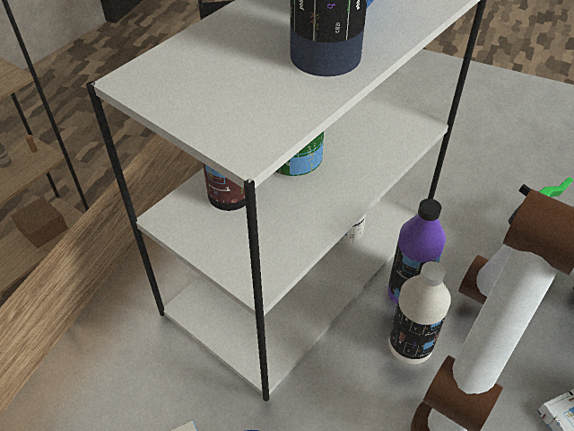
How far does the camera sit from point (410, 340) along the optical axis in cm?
82.7

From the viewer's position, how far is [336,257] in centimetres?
98.9

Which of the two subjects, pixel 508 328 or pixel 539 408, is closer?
pixel 508 328

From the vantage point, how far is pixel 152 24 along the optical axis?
2983 mm

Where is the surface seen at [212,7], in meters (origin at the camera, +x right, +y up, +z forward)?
(-0.252, 0.699, 1.978)

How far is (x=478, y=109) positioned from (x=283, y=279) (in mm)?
761

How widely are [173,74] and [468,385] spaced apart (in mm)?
475

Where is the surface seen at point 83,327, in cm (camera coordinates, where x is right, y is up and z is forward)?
(-31.8, -17.5, 91.8)

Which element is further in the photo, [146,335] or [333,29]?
[146,335]

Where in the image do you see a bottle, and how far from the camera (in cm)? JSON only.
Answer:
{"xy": [417, 245], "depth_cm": 82.6}

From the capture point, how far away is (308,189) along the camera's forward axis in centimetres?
79.7

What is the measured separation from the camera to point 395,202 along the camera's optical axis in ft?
3.51

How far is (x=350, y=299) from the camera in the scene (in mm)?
934

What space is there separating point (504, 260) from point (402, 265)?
18.9 centimetres

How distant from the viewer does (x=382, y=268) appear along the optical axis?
0.99 m

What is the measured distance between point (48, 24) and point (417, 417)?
261.3 centimetres

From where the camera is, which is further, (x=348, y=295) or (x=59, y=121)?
(x=59, y=121)

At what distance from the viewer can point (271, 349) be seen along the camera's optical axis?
2.878ft
